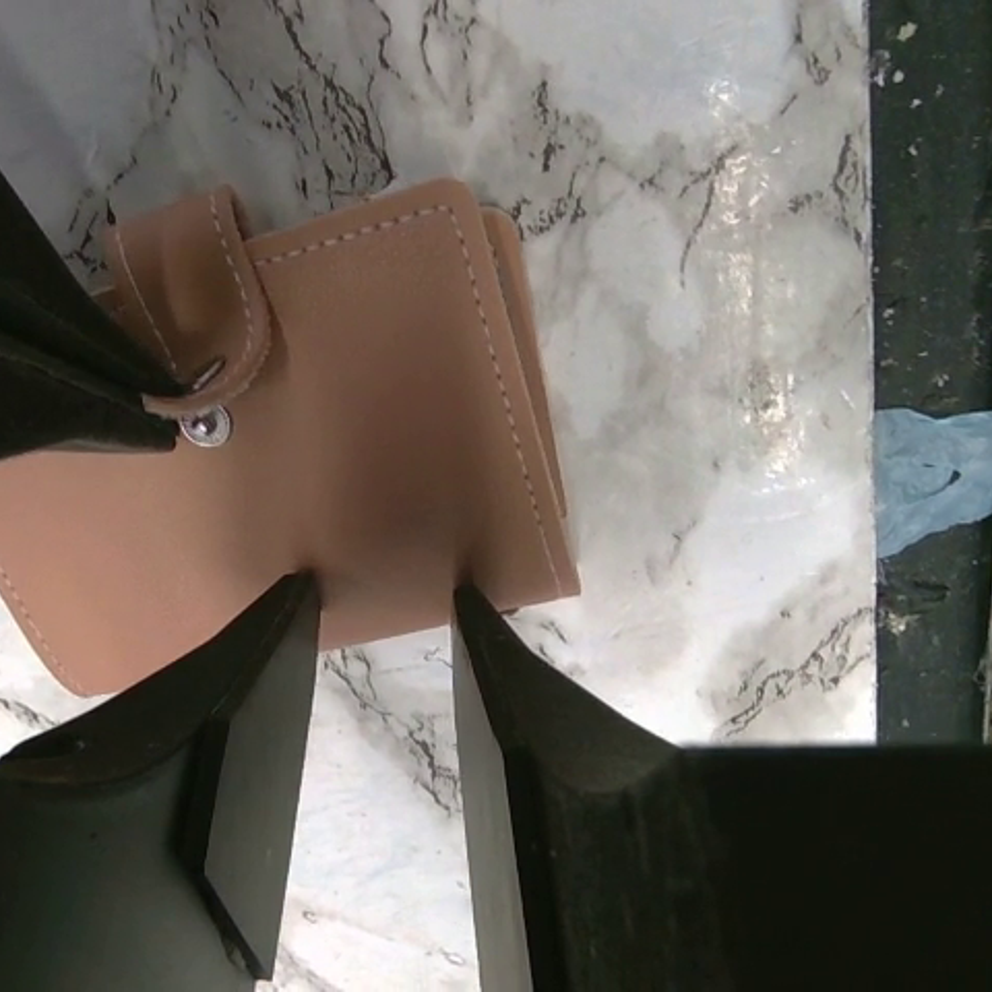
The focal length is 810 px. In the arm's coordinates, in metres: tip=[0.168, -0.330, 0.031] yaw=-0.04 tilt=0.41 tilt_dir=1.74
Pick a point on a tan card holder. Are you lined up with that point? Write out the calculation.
Tan card holder: at (362, 408)
Where the gripper would land: (378, 606)
Error right in the image ≈ -0.002 m
Error up in the image ≈ 0.040 m
Image right, in the arm's axes = (cos(yaw), sin(yaw)) = (cos(-0.04), sin(-0.04)) = (0.999, -0.040)
Image up, in the arm's axes = (-sin(yaw), cos(yaw)) = (0.040, 0.999)
Move = error right × image right + error up × image up = -0.002 × (0.999, -0.040) + 0.040 × (0.040, 0.999) = (0.000, 0.040) m
New position = tip + move = (0.168, -0.330) + (0.000, 0.040) = (0.168, -0.290) m
Distance to move = √(0.000² + 0.040²) = 0.040 m
Lined up (within 0.02 m)? 0.040 ≥ 0.02, so no
